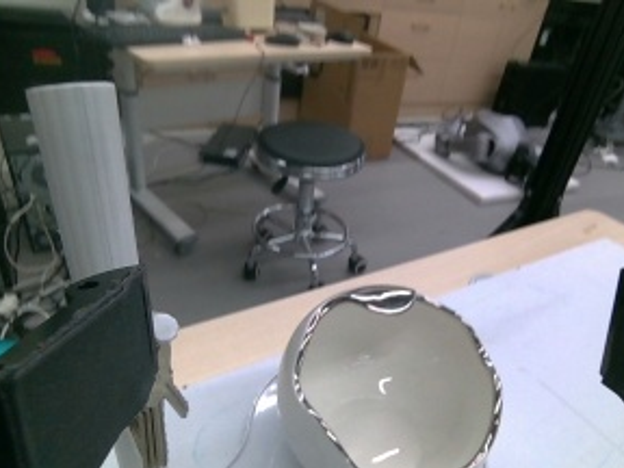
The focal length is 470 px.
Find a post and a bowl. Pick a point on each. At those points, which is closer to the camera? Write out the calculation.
Post: pixel (89, 185), depth ≈ 12.2 cm
Bowl: pixel (393, 395), depth ≈ 33.7 cm
Compare the depths: 12.2 < 33.7
Closer to the camera: post
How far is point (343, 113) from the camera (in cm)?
231.7
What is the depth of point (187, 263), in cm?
158.4
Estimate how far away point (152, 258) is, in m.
1.576
